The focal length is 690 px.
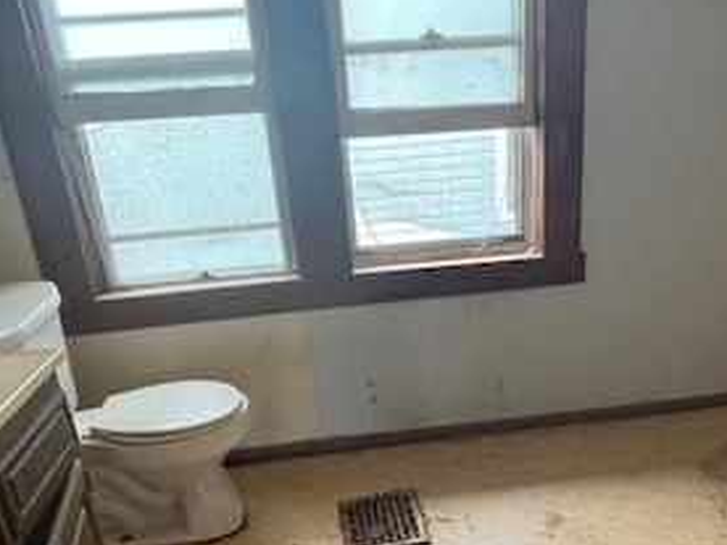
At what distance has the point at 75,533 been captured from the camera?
3.89ft

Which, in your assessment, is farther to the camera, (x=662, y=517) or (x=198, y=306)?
(x=198, y=306)

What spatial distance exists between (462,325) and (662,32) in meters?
1.07

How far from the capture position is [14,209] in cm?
216

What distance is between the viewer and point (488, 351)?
7.79 feet

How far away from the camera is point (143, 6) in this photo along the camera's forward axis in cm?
214

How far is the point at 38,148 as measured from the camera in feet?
6.99

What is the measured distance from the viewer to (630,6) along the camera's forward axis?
2.17m

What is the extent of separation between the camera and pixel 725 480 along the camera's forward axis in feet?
6.53

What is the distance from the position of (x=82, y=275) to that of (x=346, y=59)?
1.02m

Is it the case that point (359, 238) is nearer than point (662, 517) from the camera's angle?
No

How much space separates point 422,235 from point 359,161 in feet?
1.01

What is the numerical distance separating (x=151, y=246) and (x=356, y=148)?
72 cm

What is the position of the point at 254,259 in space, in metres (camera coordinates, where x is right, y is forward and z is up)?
(-0.34, 2.31, 0.02)

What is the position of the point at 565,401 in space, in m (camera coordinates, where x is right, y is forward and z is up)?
(0.75, 2.44, -0.49)

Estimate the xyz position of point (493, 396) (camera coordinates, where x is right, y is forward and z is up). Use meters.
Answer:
(0.48, 2.42, -0.46)

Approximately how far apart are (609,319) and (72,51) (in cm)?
186

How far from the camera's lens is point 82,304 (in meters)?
2.21

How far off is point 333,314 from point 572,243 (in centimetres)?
83

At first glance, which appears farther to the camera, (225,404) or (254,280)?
(254,280)

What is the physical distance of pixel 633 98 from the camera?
2226mm
